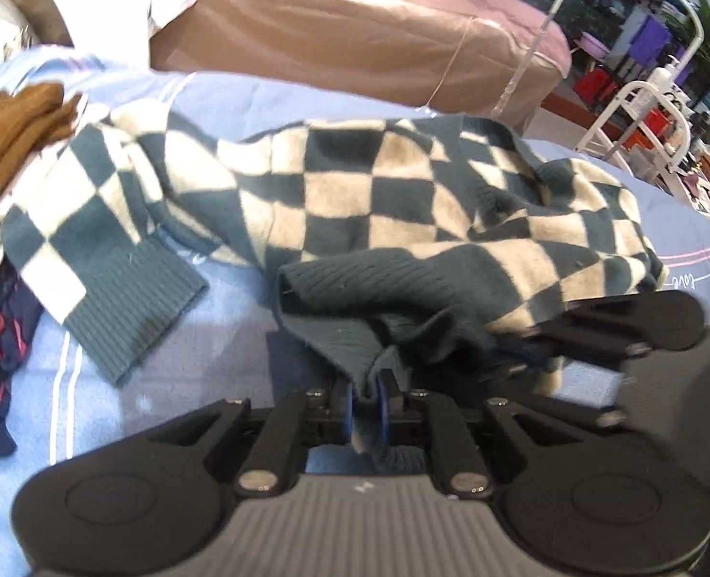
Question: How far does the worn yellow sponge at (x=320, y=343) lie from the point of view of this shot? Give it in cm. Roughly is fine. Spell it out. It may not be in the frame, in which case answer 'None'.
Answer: None

